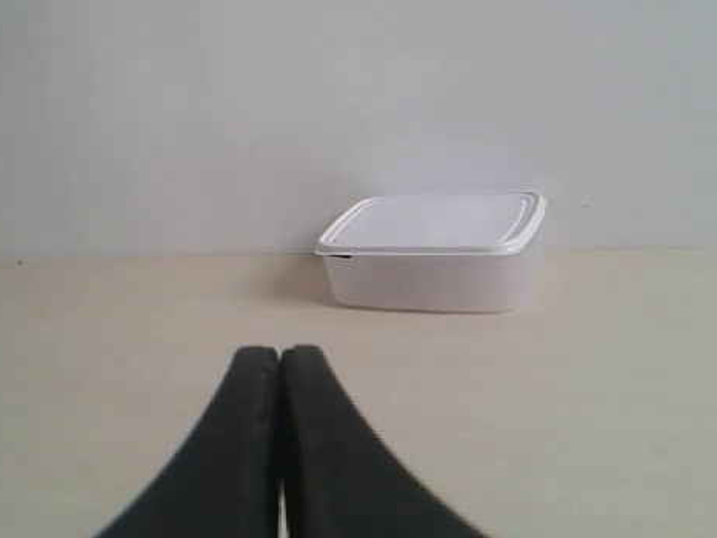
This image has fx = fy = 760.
How long is the container at its longest point, in cm? Number only.

18.9

How far away does the container sit from the point where this was shot, in cm? Number only.

64.3

